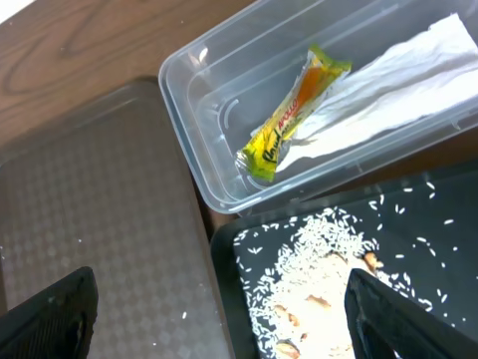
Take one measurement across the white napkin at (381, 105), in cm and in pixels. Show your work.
Real span ≈ 5.7 cm
Endpoints: (364, 67), (392, 128)
Apparent span = √((392 − 364)² + (128 − 67)²) = 67 px
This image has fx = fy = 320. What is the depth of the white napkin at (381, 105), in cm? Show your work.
Distance from the camera = focal length × real span / apparent span = 320 × 5.7 / 67 = 27.2 cm
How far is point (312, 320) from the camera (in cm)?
28.4
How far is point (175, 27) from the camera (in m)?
0.370
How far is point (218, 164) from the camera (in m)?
0.329
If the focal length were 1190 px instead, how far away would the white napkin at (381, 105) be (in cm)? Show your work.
Distance from the camera = focal length × real span / apparent span = 1190 × 5.7 / 67 = 101.2 cm
